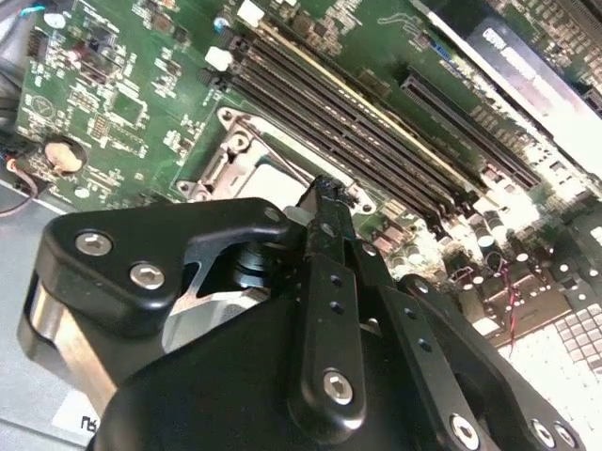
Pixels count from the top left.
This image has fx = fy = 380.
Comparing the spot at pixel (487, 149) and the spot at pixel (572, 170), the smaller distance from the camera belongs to the spot at pixel (572, 170).
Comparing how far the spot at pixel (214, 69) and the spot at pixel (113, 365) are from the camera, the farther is the spot at pixel (214, 69).
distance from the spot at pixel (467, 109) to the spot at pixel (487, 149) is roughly 2.2 centimetres
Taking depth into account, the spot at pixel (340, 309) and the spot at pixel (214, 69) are 12.8 centimetres apart.
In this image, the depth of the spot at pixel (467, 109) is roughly 17.7 centimetres.
